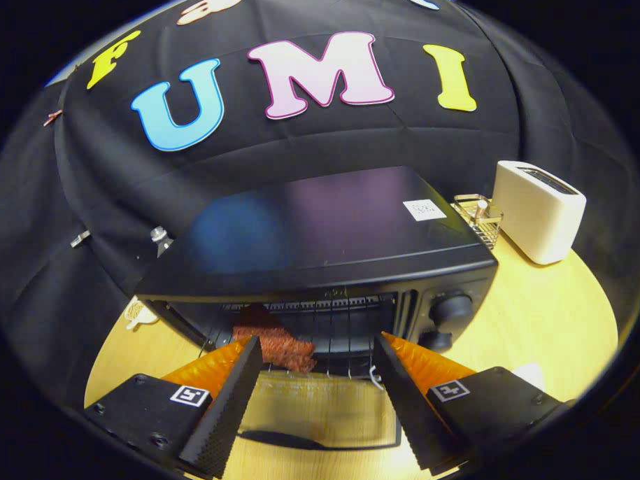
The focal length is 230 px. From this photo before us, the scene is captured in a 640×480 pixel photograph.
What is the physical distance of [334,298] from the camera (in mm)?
136

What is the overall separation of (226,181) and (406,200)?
1.955 feet

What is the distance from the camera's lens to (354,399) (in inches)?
8.09

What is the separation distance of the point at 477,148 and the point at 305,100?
0.56m

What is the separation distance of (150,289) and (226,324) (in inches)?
6.65

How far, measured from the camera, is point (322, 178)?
0.959 ft

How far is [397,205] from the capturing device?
0.641 ft

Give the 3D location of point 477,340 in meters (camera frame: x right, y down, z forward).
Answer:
(0.210, 0.149, 0.221)

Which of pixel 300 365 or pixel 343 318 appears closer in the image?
pixel 300 365

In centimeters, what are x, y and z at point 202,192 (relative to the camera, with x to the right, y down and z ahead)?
(-37.7, -17.8, 65.7)

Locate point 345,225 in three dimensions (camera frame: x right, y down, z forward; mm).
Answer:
(21, -13, 183)

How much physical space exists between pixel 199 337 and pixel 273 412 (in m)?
0.15

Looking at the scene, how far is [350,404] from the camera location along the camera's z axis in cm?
20.1

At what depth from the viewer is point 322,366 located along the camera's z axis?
239 mm

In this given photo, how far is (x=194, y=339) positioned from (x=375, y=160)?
2.072ft

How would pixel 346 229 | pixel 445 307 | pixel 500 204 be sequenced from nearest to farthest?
pixel 445 307
pixel 346 229
pixel 500 204

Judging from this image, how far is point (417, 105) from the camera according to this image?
0.50m

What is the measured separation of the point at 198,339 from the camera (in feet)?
0.80

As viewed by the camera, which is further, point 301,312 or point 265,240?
point 301,312

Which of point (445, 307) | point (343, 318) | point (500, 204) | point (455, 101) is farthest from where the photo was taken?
point (455, 101)

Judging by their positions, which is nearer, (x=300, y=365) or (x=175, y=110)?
(x=300, y=365)

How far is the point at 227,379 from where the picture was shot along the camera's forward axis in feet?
0.27

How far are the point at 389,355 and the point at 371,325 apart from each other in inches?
6.63
